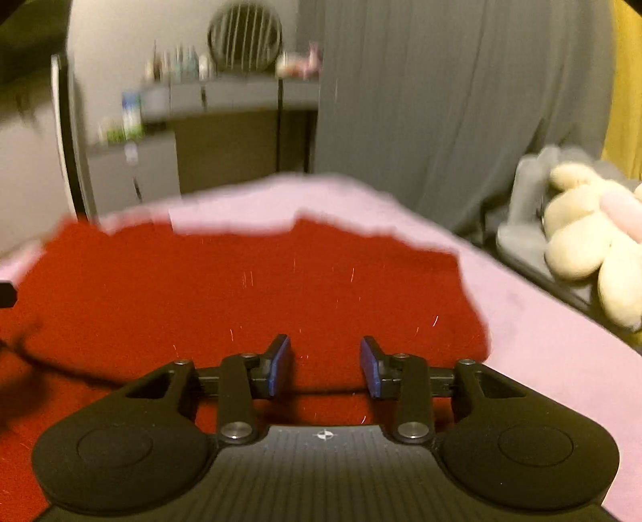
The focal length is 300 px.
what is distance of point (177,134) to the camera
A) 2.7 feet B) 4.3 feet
B
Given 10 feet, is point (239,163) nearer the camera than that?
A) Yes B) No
A
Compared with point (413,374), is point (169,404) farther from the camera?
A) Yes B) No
B
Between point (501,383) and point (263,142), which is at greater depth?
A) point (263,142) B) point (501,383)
A
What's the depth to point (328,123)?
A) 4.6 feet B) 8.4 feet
A
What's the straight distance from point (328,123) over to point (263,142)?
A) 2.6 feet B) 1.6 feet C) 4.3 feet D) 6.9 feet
B
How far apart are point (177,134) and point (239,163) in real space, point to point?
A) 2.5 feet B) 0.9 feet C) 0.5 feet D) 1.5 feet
D
